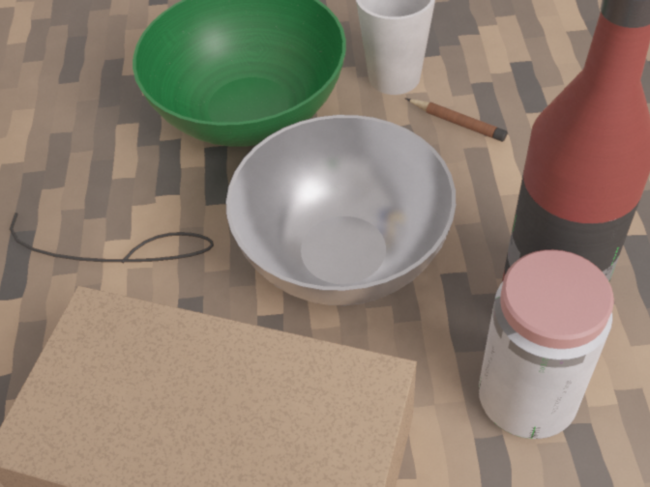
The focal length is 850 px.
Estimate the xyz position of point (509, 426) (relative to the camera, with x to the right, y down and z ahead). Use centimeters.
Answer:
(13.0, 12.9, 60.4)

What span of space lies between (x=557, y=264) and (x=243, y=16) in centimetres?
45.9

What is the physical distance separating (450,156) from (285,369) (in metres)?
0.309

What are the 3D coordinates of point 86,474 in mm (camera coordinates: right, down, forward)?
(-148, 143, 525)

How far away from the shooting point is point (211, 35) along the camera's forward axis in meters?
0.854

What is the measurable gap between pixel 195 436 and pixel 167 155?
344mm

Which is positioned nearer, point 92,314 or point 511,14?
point 92,314

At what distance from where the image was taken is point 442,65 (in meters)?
0.859

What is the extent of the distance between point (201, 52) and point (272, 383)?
1.373 ft

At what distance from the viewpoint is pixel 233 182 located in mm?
680

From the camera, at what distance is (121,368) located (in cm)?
57.0

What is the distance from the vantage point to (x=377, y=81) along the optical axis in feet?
2.724

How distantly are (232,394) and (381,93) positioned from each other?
39.4 cm

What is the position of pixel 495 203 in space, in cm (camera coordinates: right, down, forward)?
(14.9, -3.5, 74.7)

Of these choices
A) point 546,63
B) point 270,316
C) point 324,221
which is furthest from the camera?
point 546,63

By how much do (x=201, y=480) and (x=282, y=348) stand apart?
0.338 ft

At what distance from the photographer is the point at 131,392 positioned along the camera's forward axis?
559 millimetres

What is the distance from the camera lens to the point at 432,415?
0.629 metres

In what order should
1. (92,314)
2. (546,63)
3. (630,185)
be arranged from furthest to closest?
(546,63) > (92,314) > (630,185)

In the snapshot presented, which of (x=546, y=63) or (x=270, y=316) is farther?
(x=546, y=63)

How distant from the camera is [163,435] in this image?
53.9 cm

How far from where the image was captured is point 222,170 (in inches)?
31.05
